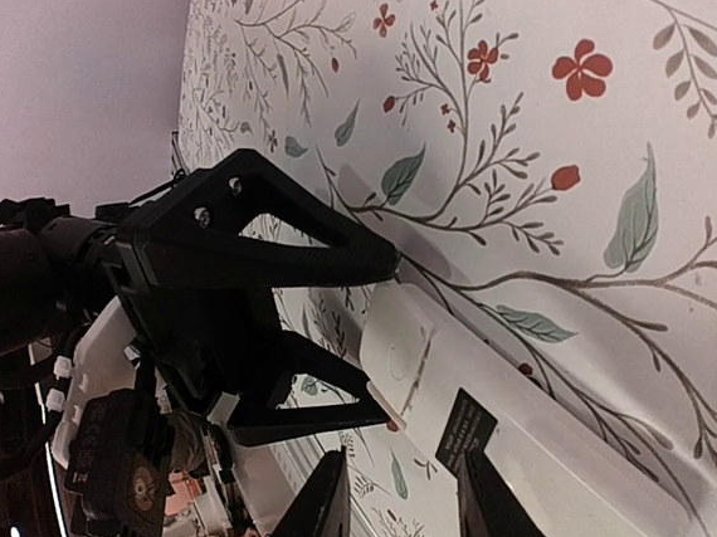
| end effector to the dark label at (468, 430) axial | 2.8 centimetres |
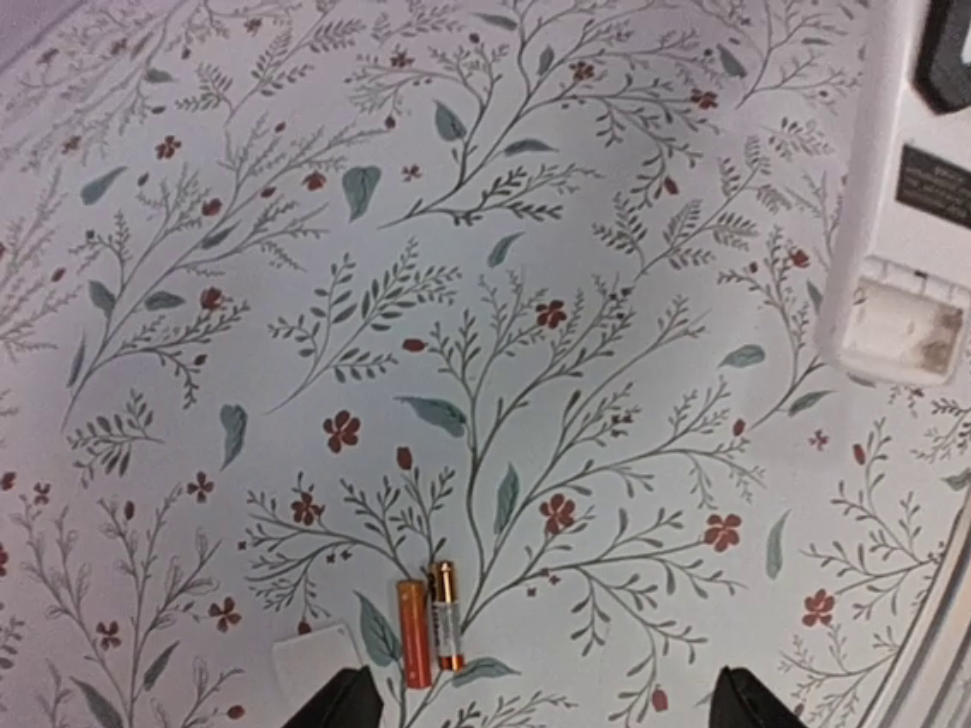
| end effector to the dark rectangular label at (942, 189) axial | 8.1 centimetres |
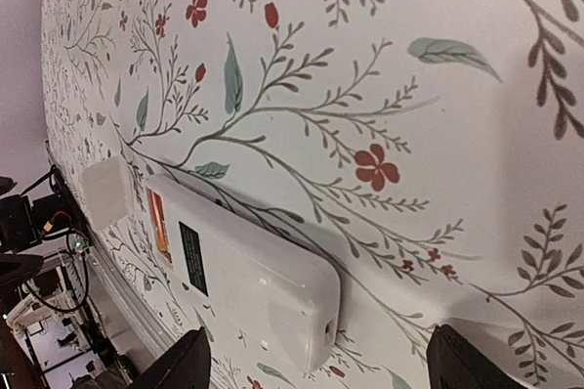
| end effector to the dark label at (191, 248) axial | 5.6 centimetres |
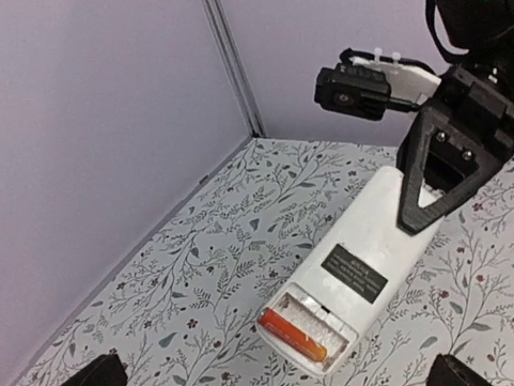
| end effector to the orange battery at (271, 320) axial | 7.9 centimetres |
